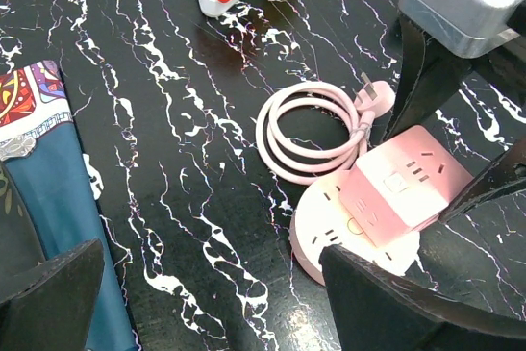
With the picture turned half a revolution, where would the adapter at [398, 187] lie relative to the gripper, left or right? left
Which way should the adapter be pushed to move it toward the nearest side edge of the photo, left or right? right
